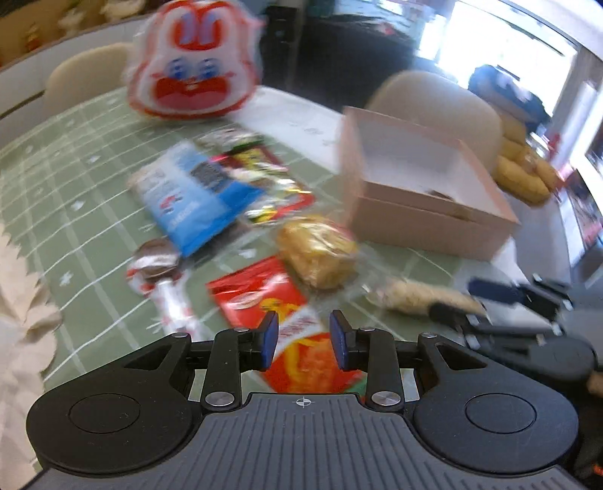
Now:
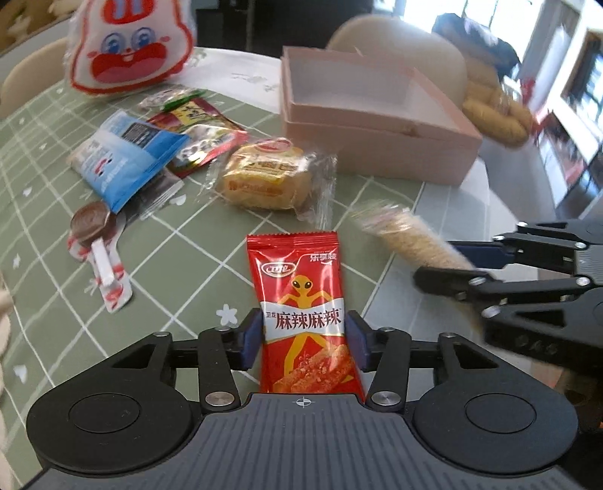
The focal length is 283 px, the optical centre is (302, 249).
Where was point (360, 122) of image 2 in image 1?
[420, 203]
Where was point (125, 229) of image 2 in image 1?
[194, 272]
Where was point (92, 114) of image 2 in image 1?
[148, 135]
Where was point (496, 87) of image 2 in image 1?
[524, 145]
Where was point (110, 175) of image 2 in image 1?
[181, 215]
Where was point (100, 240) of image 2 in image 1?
[168, 281]
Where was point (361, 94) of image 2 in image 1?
[410, 160]
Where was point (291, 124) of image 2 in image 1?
[362, 198]
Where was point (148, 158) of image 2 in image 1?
[221, 206]
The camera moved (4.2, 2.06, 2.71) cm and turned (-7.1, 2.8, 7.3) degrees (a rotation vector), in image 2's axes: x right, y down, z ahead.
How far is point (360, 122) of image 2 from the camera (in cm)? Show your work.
In image 1: (420, 203)
Lens distortion: too large to triangulate
Depth ≈ 21.7 cm
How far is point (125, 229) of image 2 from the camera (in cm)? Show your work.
In image 1: (194, 272)
Lens distortion: too large to triangulate
Depth ≈ 19.6 cm
